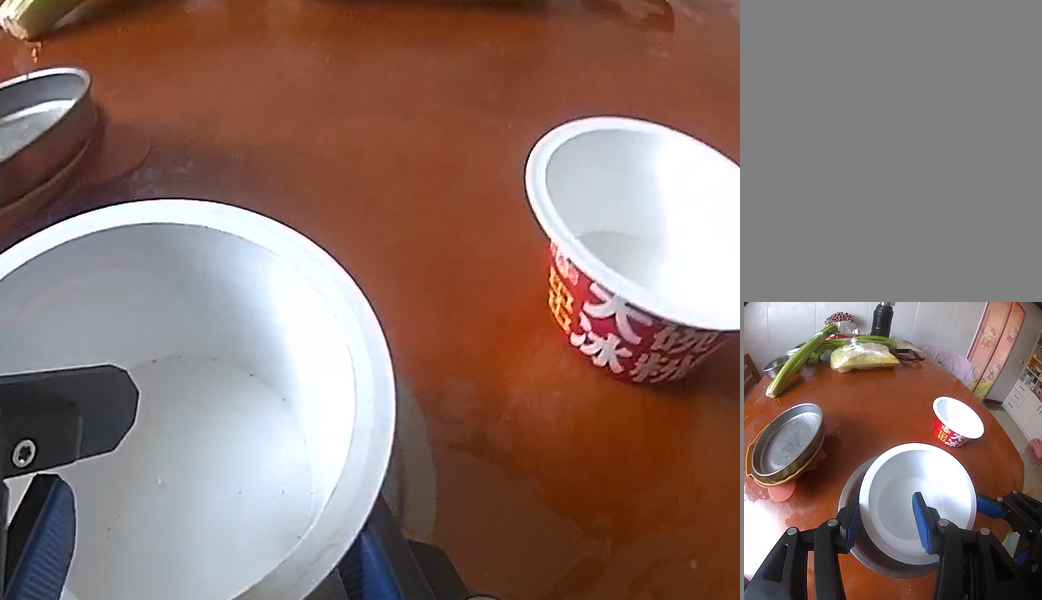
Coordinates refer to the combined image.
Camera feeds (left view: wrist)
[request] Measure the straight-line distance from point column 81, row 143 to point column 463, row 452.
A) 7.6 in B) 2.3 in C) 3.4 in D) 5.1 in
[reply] A)
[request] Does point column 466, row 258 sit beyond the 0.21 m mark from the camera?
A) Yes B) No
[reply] A)
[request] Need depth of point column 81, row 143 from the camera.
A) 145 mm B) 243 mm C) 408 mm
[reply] B)
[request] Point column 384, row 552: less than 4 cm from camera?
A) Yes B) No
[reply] B)
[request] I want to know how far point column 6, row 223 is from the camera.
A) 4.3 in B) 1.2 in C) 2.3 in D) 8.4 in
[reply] D)
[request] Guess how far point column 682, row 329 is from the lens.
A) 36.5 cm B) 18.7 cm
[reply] B)
